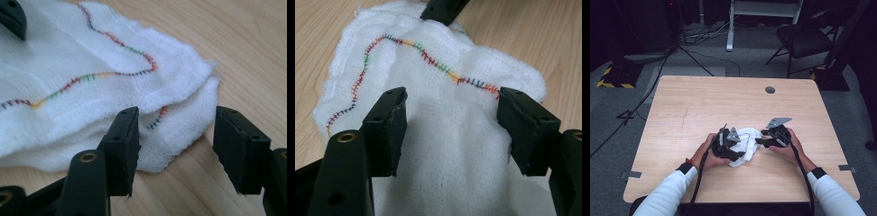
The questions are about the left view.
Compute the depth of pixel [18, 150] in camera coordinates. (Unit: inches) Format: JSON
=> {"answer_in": 3.2}
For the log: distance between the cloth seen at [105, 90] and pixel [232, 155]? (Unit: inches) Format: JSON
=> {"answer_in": 2.4}
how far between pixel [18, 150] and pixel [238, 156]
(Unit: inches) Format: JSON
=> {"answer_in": 3.3}
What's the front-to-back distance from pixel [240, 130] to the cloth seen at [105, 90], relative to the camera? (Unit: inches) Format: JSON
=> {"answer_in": 0.9}
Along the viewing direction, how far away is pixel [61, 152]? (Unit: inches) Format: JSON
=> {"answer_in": 3.5}
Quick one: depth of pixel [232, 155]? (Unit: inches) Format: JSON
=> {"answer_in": 2.8}
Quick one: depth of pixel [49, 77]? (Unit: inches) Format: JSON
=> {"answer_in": 3.8}
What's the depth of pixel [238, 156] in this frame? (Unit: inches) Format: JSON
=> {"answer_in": 2.7}
